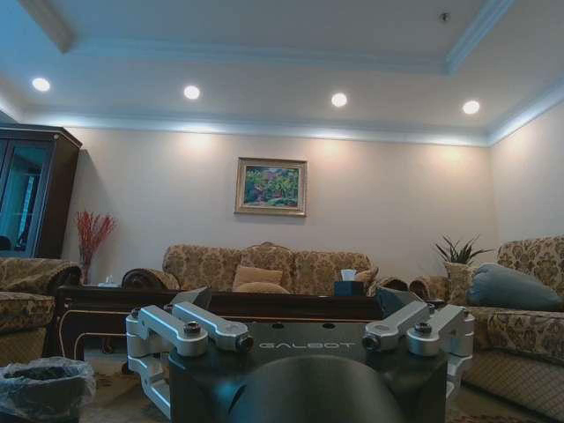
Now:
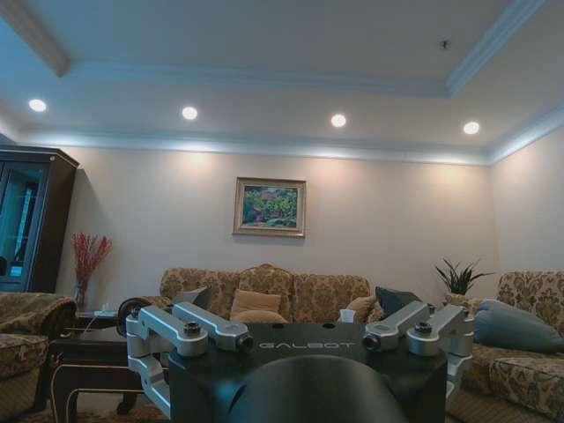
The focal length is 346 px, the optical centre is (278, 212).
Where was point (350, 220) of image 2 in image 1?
[350, 200]
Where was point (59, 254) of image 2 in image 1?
[62, 232]
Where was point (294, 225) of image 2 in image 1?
[295, 204]
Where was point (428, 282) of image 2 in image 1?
[428, 260]
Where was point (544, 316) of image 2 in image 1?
[542, 279]
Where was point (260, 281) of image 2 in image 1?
[261, 258]
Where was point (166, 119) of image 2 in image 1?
[168, 99]
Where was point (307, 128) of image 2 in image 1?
[308, 108]
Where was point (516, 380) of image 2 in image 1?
[513, 327]
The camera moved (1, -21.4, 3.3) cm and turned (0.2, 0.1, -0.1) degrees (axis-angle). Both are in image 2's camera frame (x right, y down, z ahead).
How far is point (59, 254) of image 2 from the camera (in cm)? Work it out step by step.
Same point in image 1: (62, 232)
Lens distortion: small
With the camera's turn undone = (62, 232) rotated by (-0.2, -0.1, 0.1) degrees = (61, 233)
Parallax in y = 233 - 254 = -21 px
Pixels from centre = 233 - 212 = 21 px
Depth = (focal length * move down - pixels from centre * move ahead) / parallax = (346 * (-21.4) - 21 * 3.3) / (-21) = (-7404.4 - 69.3) / (-21) = -7473.7 / (-21) = 355.9 cm
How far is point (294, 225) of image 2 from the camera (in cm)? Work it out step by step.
Same point in image 1: (295, 204)
Lens distortion: small
With the camera's turn undone = (295, 204) rotated by (-0.2, -0.1, 0.1) degrees = (294, 205)
Parallax in y = 205 - 225 = -20 px
Pixels from centre = 205 - 212 = -7 px
Depth = (focal length * move down - pixels from centre * move ahead) / parallax = (346 * (-21.4) - (-7) * 3.3) / (-20) = (-7404.4 - (-23.1)) / (-20) = -7381.3 / (-20) = 369.1 cm
